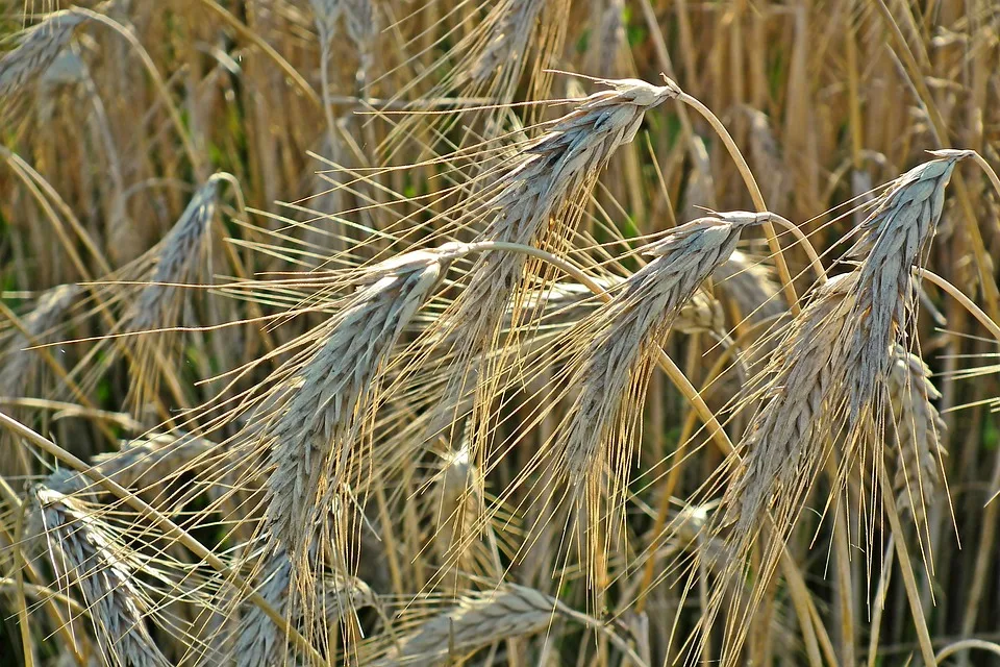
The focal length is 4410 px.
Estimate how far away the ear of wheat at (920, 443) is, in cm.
130.1
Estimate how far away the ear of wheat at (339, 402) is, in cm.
117.8
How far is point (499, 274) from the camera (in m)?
1.198
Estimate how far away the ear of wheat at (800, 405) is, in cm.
117.4
